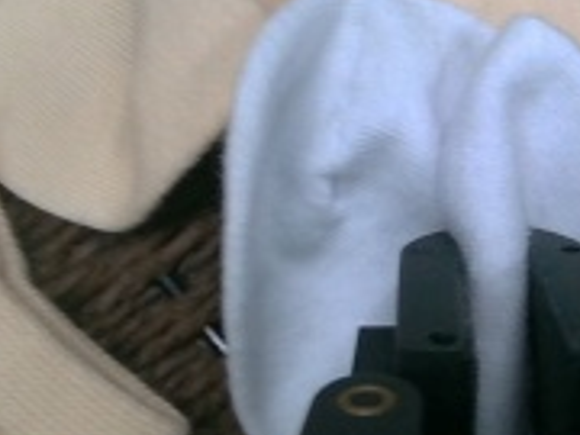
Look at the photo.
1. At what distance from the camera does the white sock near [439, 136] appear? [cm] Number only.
8.7
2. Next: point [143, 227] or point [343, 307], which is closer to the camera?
point [343, 307]
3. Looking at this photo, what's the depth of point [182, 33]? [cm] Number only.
11.5
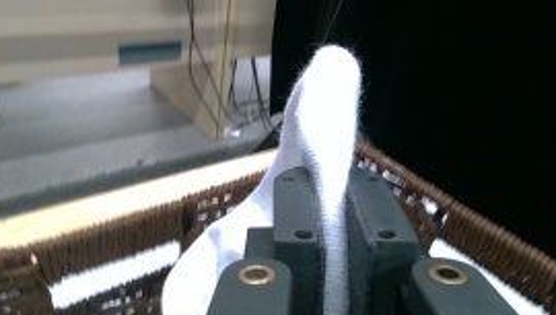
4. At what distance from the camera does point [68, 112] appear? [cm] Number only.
181.9
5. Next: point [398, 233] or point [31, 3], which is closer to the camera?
point [398, 233]
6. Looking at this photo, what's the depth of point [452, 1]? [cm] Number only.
128.8
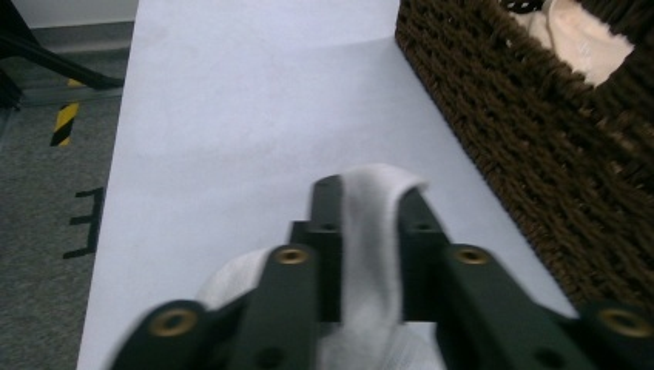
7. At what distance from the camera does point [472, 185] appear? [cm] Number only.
19.3
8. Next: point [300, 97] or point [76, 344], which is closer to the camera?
point [300, 97]
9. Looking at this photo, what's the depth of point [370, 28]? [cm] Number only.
28.8
